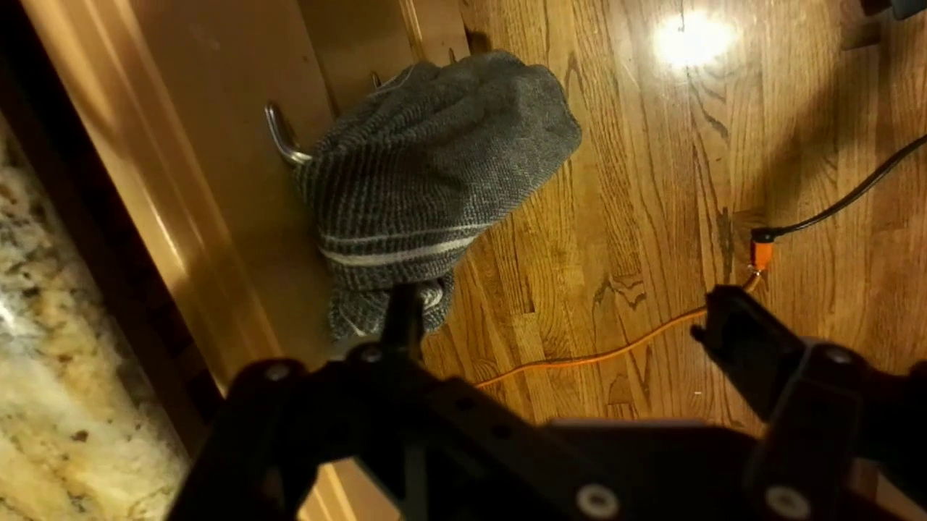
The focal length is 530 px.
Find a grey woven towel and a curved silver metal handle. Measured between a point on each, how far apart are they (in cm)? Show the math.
Grey woven towel: pixel (461, 134), depth ≈ 31.5 cm
Curved silver metal handle: pixel (294, 156), depth ≈ 22.4 cm
Difference in the image plane ≈ 7.6 cm
Depth difference = 31.5 - 22.4 = 9.1 cm
Distance = sqrt(difference in the image plane^2 + depth difference^2) = sqrt(7.6^2 + 9.1^2) = 11.9 cm
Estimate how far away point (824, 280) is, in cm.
101.8
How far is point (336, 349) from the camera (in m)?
0.237
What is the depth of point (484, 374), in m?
1.271
